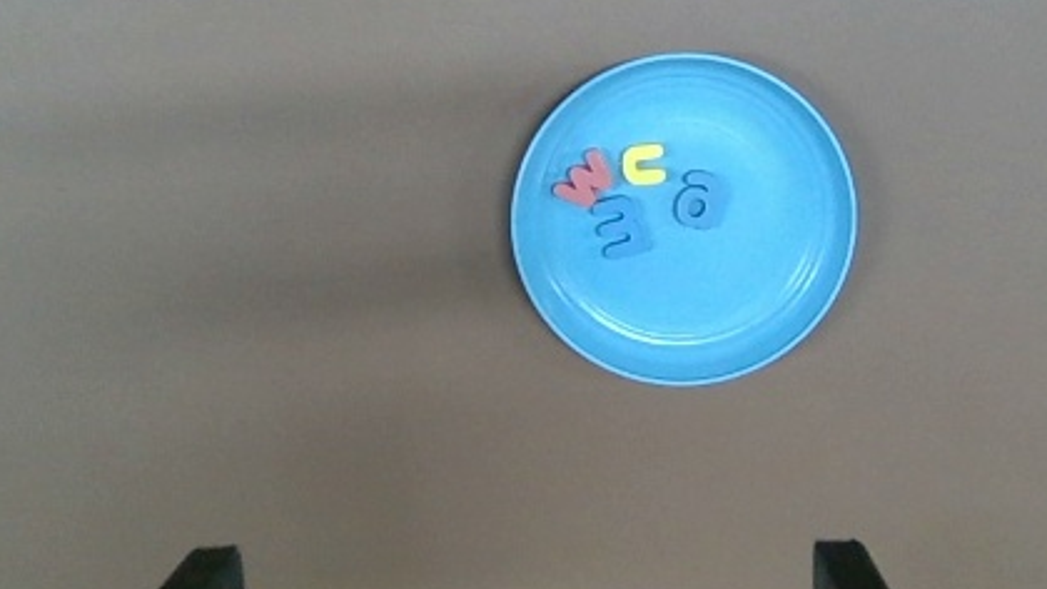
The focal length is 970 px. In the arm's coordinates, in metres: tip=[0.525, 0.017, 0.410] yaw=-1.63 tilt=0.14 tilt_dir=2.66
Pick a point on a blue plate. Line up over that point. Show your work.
Blue plate: at (681, 190)
Where the gripper would land: (611, 136)
Gap right in the image ≈ 0.041 m
Gap up in the image ≈ -0.033 m
Image right, in the arm's axes = (cos(yaw), sin(yaw)) = (cos(-1.63), sin(-1.63)) = (-0.059, -0.998)
Image up, in the arm's axes = (-sin(yaw), cos(yaw)) = (0.998, -0.059)
Move = gap right × image right + gap up × image up = 0.041 × (-0.059, -0.998) + (-0.033) × (0.998, -0.059) = (-0.035, -0.039) m
Goal = tip + move = (0.525, 0.017) + (-0.035, -0.039) = (0.490, -0.022) m
Length of the move = √((-0.035)² + (-0.039)²) = 0.052 m
Lined up to begin with (within 0.02 m)? 0.052 ≥ 0.02, so no
